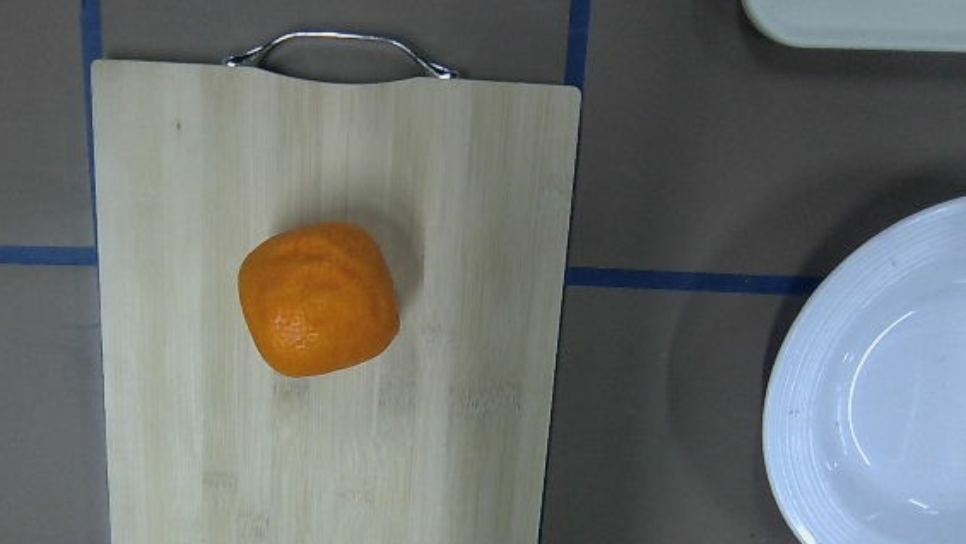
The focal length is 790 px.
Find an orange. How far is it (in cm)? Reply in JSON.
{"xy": [313, 286], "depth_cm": 34.9}
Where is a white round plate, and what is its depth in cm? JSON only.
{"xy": [865, 402], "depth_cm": 42.8}
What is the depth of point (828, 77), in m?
0.396
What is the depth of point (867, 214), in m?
0.413
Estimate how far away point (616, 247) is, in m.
0.420
